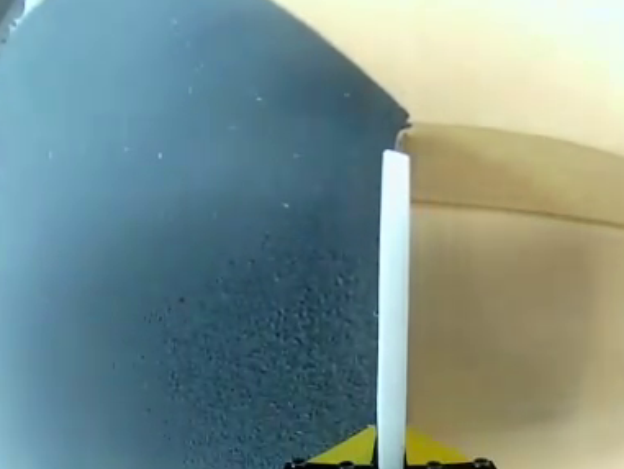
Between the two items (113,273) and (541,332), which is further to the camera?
(113,273)

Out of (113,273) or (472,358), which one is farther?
(113,273)

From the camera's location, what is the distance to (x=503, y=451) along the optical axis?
0.280 ft

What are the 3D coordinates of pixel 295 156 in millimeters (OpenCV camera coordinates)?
(-6, -28, 120)

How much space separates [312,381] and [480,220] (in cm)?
7.6

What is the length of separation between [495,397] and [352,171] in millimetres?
89

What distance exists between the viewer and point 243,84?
13.1 centimetres

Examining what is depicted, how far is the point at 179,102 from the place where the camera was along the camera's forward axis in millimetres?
138

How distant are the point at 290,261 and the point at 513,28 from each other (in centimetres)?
13.3

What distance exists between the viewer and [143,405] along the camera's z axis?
121 mm

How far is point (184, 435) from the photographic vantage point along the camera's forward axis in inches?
4.53

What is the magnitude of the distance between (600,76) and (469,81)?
2.51 inches

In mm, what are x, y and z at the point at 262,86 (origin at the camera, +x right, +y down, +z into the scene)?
(-22, -60, 129)

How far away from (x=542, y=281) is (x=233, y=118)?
0.413 ft

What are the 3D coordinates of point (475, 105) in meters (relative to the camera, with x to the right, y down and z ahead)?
(0.055, -0.049, 0.108)

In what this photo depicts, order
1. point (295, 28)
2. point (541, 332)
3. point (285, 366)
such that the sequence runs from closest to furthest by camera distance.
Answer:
point (541, 332), point (285, 366), point (295, 28)

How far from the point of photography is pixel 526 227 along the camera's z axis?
3.75 inches

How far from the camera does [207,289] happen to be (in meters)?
0.120

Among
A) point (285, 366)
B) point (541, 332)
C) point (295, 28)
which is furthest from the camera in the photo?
point (295, 28)

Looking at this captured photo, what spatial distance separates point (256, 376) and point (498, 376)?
0.082 meters

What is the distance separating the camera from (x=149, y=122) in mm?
140

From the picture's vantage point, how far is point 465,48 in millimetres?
113
